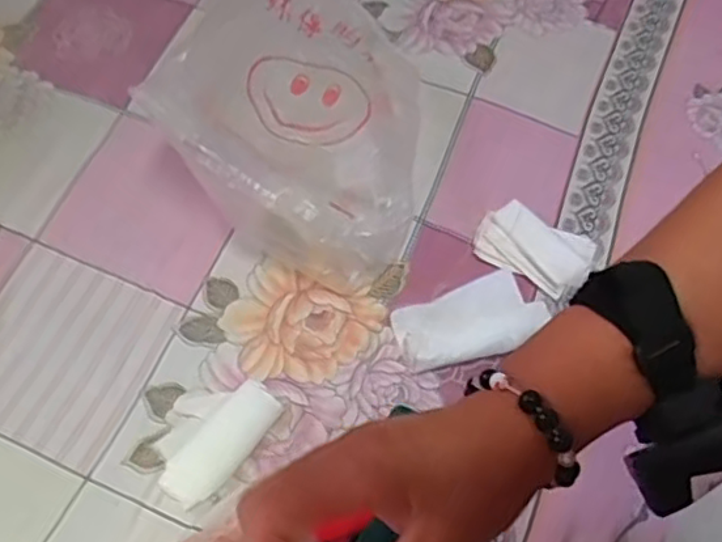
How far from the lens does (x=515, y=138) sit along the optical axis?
0.955m

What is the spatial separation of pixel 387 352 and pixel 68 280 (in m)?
0.364

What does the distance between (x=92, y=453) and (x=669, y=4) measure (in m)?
0.934

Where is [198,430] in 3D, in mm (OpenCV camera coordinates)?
(-159, 157, 738)

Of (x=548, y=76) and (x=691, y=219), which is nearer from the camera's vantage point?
(x=691, y=219)

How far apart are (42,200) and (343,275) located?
1.224 feet

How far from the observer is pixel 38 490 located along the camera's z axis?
0.733 m

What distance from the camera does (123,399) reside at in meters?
0.778

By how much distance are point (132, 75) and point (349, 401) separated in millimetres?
525

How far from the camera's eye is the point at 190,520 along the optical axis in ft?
2.328

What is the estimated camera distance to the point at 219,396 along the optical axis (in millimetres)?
758

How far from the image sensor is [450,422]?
1.024ft

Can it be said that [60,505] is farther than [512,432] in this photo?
Yes

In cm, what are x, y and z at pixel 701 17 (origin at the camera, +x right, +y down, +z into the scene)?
(45.5, -33.6, 99.5)

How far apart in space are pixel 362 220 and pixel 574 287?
244 mm

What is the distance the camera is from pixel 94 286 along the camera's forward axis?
33.35 inches

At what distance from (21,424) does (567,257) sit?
599 millimetres

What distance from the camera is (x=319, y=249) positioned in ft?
2.582

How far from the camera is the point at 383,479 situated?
292 millimetres

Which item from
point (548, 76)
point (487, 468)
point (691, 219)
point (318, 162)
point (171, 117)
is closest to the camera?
point (487, 468)

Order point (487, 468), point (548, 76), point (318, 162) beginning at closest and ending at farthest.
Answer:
1. point (487, 468)
2. point (318, 162)
3. point (548, 76)

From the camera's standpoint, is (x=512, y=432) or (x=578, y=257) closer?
(x=512, y=432)

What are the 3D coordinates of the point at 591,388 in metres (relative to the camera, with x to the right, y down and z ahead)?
(0.099, 0.050, 0.313)
